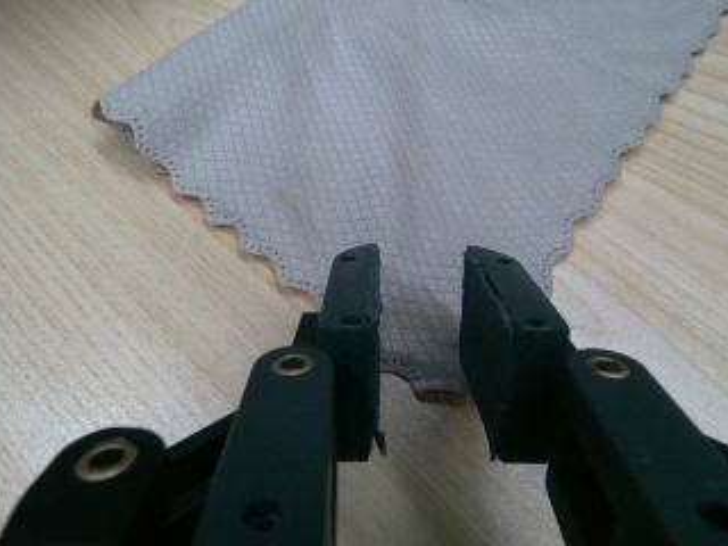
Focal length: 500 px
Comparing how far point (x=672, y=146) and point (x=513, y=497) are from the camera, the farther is point (x=672, y=146).
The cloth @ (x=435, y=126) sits 14.5 centimetres from the camera.
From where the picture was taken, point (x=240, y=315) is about 11.9 centimetres away.
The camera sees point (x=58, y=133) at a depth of 14.9 centimetres.
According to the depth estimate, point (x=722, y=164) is 13.5 centimetres from the camera.
